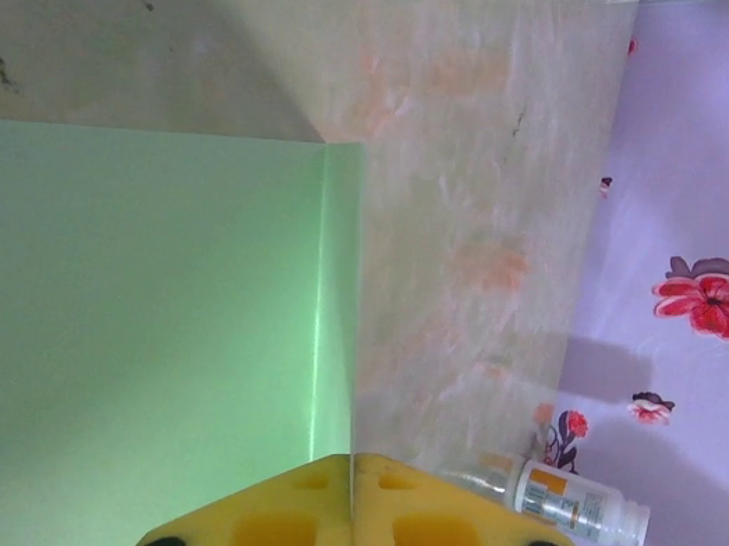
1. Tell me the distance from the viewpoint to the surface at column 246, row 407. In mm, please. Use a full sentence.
The estimated depth of the surface at column 246, row 407 from the camera is 140 mm.
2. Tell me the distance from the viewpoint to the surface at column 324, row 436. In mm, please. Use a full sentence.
The estimated depth of the surface at column 324, row 436 from the camera is 171 mm.
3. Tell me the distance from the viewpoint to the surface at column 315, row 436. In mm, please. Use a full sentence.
The estimated depth of the surface at column 315, row 436 from the camera is 172 mm.
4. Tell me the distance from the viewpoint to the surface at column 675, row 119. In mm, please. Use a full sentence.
The estimated depth of the surface at column 675, row 119 from the camera is 651 mm.
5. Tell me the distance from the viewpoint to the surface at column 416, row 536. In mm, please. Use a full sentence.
The estimated depth of the surface at column 416, row 536 from the camera is 71 mm.
